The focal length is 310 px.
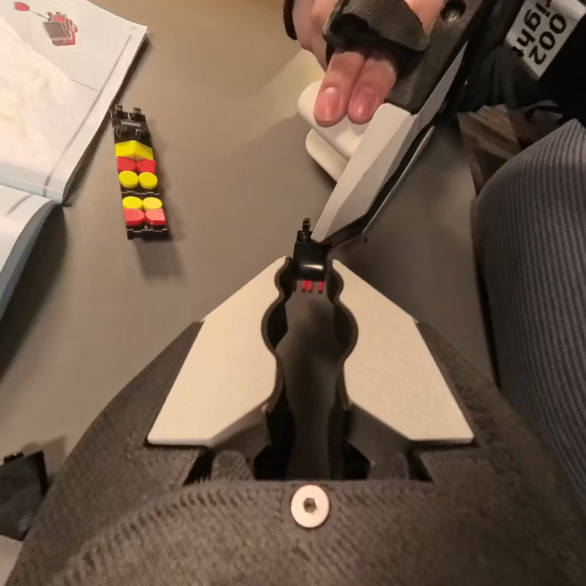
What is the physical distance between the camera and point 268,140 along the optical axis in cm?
21.1

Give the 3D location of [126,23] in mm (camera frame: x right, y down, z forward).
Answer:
(-98, -161, 195)

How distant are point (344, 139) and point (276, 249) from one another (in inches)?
2.70

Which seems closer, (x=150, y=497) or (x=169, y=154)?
(x=150, y=497)

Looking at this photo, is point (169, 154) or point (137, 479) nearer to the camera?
point (137, 479)

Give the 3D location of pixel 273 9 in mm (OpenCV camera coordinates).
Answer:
(-15, -242, 269)

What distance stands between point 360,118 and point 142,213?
106 mm

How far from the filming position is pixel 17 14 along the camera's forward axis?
6.73 inches

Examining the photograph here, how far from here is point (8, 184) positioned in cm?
13.9

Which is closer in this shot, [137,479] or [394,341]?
[137,479]

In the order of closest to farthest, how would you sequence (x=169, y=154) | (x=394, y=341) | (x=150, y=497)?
1. (x=150, y=497)
2. (x=394, y=341)
3. (x=169, y=154)

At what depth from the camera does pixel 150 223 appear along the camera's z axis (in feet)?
0.476

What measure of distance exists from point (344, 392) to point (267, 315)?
3.5cm

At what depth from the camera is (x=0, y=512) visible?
0.325 ft

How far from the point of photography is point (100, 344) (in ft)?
0.432

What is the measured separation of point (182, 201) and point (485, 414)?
6.39 inches

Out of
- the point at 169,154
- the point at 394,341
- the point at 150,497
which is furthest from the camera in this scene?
the point at 169,154

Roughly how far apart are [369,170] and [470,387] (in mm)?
97

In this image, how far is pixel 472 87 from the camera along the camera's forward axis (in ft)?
1.067

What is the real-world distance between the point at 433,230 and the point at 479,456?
8.63 inches

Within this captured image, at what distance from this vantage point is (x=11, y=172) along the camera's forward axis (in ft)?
0.457

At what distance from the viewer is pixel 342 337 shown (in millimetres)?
110

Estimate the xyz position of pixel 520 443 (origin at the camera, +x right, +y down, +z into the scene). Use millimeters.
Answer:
(47, 31, 60)
